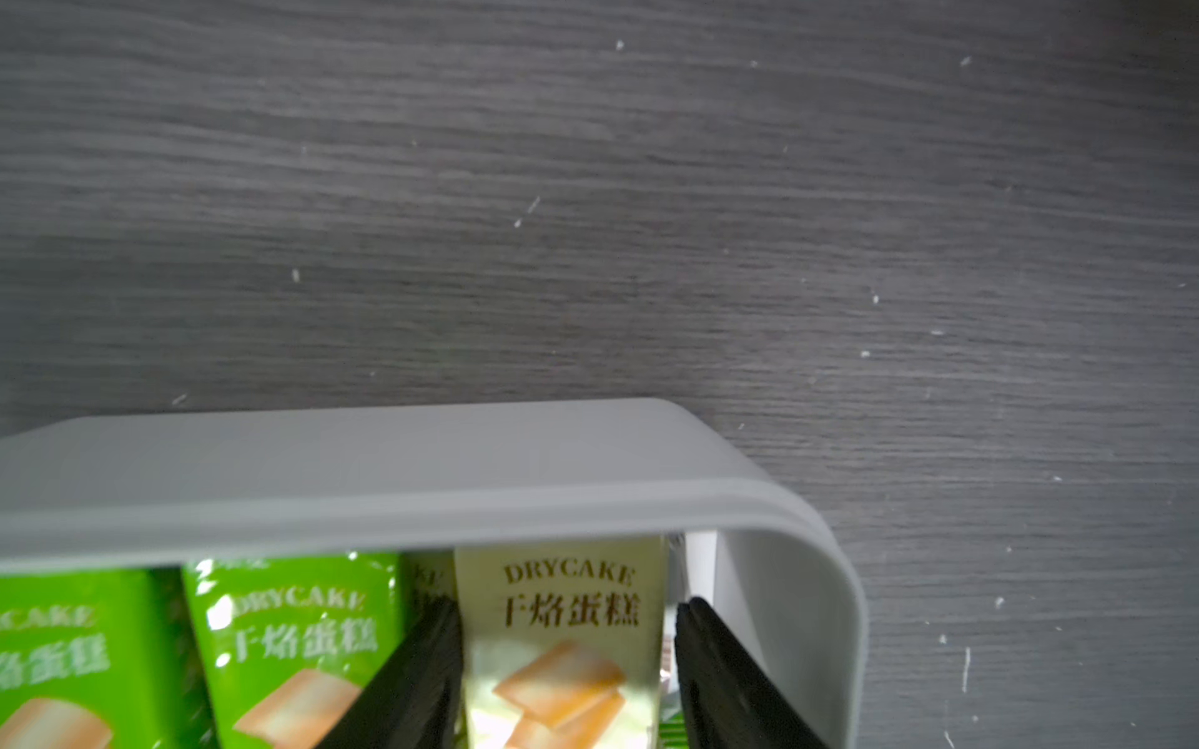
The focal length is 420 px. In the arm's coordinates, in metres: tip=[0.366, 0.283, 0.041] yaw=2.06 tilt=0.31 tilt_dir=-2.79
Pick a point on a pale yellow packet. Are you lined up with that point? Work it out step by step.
Pale yellow packet: pixel (559, 604)
Where the gripper would land: (586, 615)
Error right in the image: about -0.006 m
Error up in the image: about 0.011 m
Image right, in the arm's axes = (cos(yaw), sin(yaw)) = (cos(2.06), sin(2.06)) = (-0.470, 0.883)
Image up, in the arm's axes = (-sin(yaw), cos(yaw)) = (-0.883, -0.470)
Move = error right * image right + error up * image up = -0.006 * (-0.470, 0.883) + 0.011 * (-0.883, -0.470) = (-0.007, -0.010) m
Target = tip + move = (0.366, 0.283) + (-0.007, -0.010) = (0.359, 0.273) m
Length of the move = sqrt((-0.007)^2 + (-0.010)^2) = 0.012 m
Lined up (within 0.02 m)? 0.012 < 0.02, so yes
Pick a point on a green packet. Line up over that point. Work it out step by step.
Green packet: pixel (301, 625)
Where the gripper would land: (586, 615)
Error right in the image: about -0.057 m
Error up in the image: about 0.006 m (as if seen from straight overhead; perspective puts the point's pixel below the landing spot)
Image right, in the arm's axes = (cos(yaw), sin(yaw)) = (cos(2.06), sin(2.06)) = (-0.470, 0.883)
Image up, in the arm's axes = (-sin(yaw), cos(yaw)) = (-0.883, -0.470)
Move = error right * image right + error up * image up = -0.057 * (-0.470, 0.883) + 0.006 * (-0.883, -0.470) = (0.021, -0.053) m
Target = tip + move = (0.366, 0.283) + (0.021, -0.053) = (0.387, 0.230) m
Length of the move = sqrt(0.021^2 + (-0.053)^2) = 0.057 m
Already lined up (within 0.02 m)? 0.057 >= 0.02, so no
